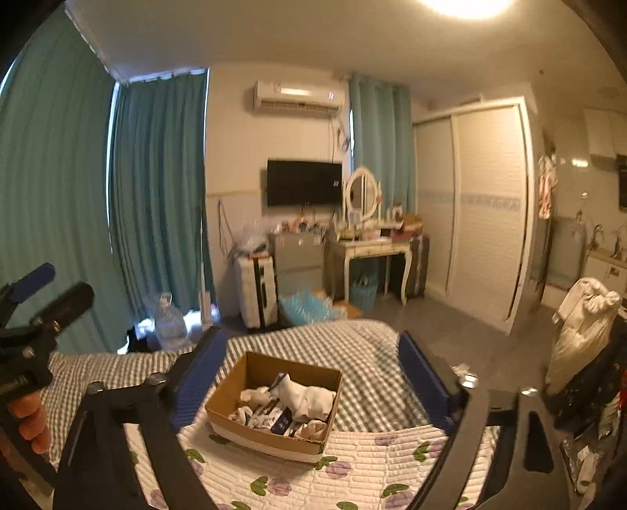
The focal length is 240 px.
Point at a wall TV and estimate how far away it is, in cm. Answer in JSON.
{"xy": [303, 182], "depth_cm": 211.5}
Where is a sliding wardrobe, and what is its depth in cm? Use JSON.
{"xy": [474, 211], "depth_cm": 185.2}
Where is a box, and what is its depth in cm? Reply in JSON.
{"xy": [270, 435], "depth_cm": 30.9}
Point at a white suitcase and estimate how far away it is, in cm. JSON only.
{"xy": [254, 290], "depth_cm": 182.6}
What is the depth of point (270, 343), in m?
0.70
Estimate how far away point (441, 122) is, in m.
1.98
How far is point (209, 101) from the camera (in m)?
1.69
